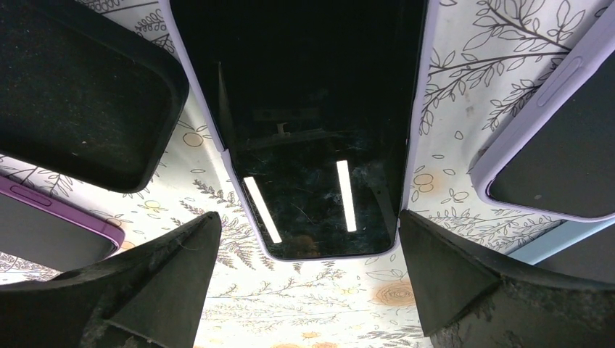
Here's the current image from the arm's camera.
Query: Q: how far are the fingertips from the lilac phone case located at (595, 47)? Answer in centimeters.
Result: Close to 11.8 centimeters.
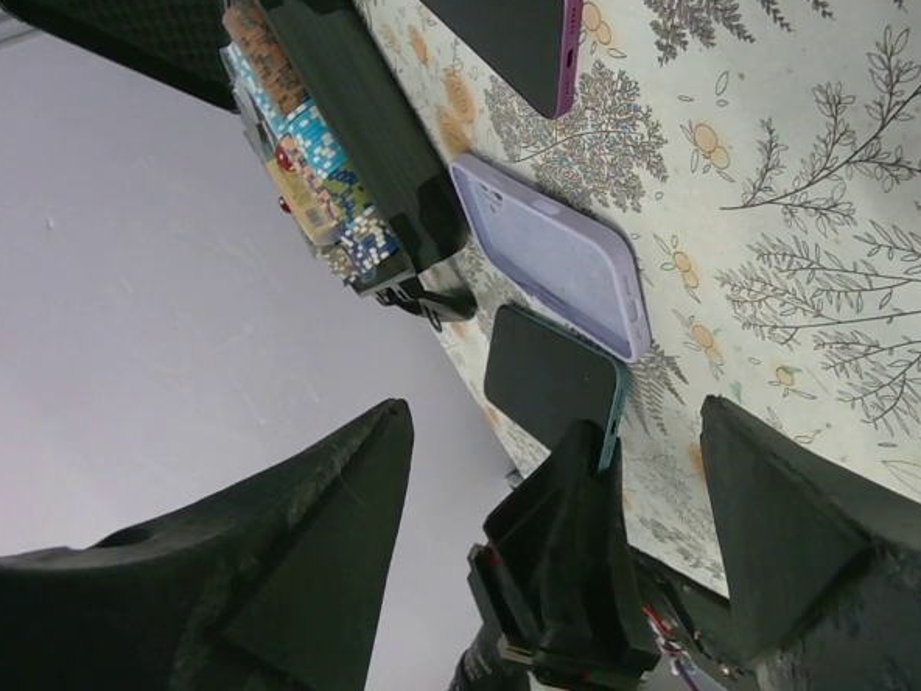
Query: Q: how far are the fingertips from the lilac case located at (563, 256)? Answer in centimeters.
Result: Close to 20.1 centimeters.
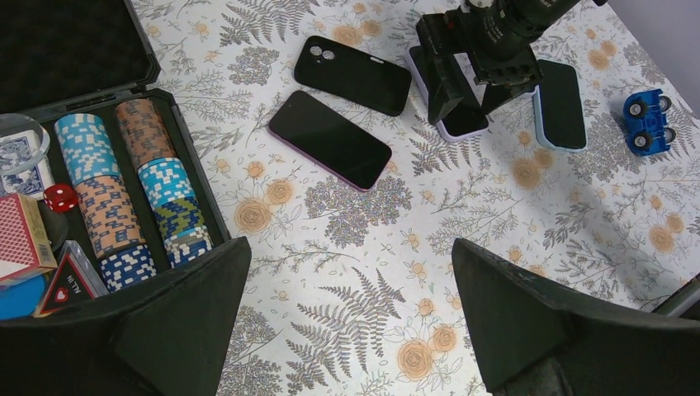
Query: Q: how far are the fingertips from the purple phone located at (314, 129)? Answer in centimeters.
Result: Close to 30.7 centimeters.
